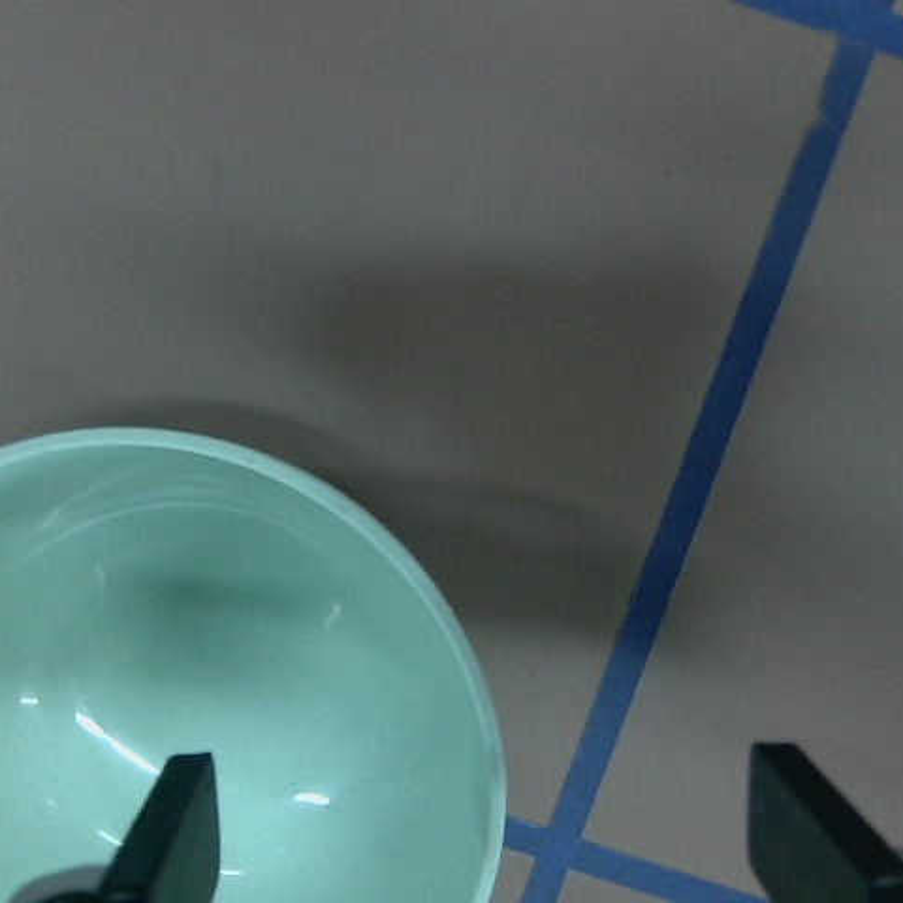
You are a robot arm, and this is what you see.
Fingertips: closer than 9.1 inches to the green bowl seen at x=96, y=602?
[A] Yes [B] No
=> A
